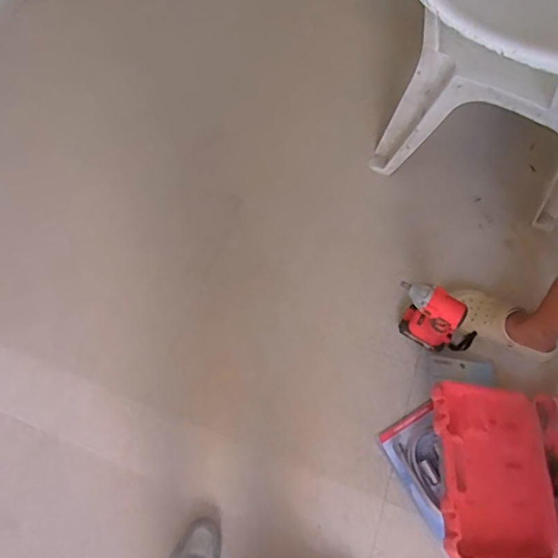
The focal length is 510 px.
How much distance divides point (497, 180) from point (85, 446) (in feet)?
4.24

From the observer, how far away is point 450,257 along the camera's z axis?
1335 mm

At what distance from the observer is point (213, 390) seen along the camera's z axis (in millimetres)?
1367

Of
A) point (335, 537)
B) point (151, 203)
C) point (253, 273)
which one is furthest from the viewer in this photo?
point (151, 203)

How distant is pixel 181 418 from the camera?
4.444 ft

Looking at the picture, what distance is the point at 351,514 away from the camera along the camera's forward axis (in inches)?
47.06

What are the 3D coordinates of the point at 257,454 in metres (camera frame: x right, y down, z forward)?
(-0.047, 0.395, 1.282)

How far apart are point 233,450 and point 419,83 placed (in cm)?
100.2

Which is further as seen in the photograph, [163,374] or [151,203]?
[151,203]

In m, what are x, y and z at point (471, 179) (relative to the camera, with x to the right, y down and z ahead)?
(0.563, -0.294, 1.426)

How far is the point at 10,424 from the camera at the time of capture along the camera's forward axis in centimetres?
137.9

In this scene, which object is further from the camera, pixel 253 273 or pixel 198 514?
pixel 253 273

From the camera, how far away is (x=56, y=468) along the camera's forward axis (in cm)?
132.4

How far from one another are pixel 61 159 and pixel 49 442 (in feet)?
2.91

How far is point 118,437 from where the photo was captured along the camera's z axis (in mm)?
1348

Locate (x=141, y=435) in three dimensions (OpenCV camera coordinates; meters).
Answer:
(-0.331, 0.365, 1.345)

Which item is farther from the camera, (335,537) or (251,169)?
(251,169)

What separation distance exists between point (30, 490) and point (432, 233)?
1.16 m

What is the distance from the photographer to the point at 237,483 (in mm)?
1262

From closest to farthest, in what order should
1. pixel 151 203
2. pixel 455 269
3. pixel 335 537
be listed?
pixel 335 537
pixel 455 269
pixel 151 203

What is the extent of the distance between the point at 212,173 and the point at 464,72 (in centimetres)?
106.9

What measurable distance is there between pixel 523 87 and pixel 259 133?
102.5cm

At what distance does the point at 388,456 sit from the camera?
1.22m
